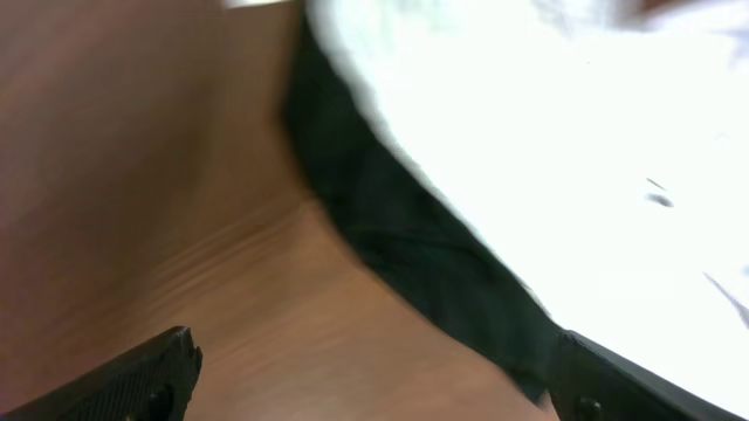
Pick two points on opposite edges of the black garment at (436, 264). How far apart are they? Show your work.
Real size ≈ 31.1 cm
Opposite edges: (290, 82), (541, 395)
Size in the image = √((541 - 290)² + (395 - 82)²) = 401 px
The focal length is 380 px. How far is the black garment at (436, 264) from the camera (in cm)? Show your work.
Depth = focal length × real size / size in the image = 380 × 31.1 / 401 = 29.5 cm
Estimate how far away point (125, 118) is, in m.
0.370
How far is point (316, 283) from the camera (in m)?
0.319
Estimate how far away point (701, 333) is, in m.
0.254
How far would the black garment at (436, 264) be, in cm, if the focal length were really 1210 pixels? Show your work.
Depth = focal length × real size / size in the image = 1210 × 31.1 / 401 = 93.8 cm
